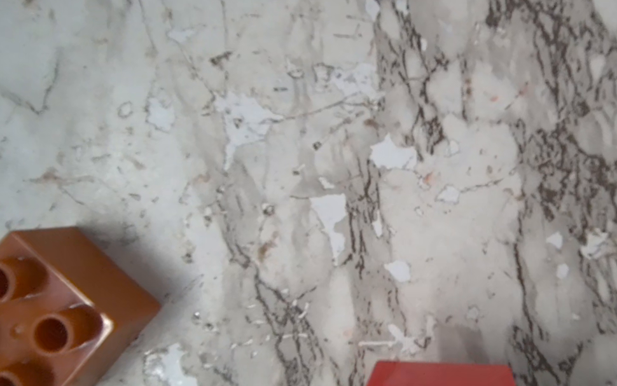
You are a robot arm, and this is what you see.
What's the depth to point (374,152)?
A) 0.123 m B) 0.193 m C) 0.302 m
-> A
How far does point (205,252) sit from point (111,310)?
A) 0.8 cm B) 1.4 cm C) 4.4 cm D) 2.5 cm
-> D
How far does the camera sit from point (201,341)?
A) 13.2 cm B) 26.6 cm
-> A
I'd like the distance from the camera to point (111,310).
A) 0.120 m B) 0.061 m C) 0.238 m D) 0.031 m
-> A
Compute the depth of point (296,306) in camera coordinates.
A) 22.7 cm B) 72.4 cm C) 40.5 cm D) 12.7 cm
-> D
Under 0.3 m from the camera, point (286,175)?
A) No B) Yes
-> B
